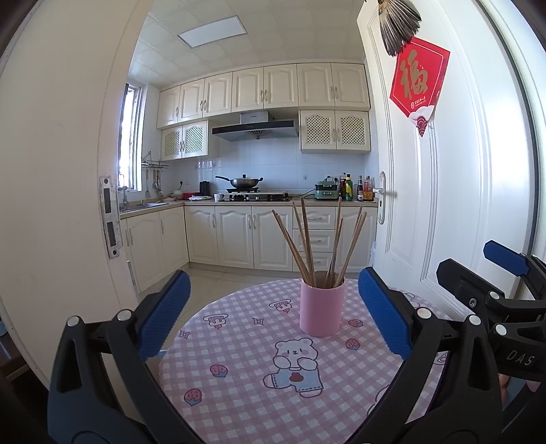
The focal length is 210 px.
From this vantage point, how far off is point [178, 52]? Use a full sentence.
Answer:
From the lens, point [178, 52] is about 1.49 m away.
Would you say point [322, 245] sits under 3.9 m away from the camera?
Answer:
yes
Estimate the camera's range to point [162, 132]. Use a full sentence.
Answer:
The photo places point [162, 132] at a depth of 2.40 m.
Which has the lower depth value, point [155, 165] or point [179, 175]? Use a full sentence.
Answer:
For point [155, 165] versus point [179, 175], closer to the camera is point [155, 165].
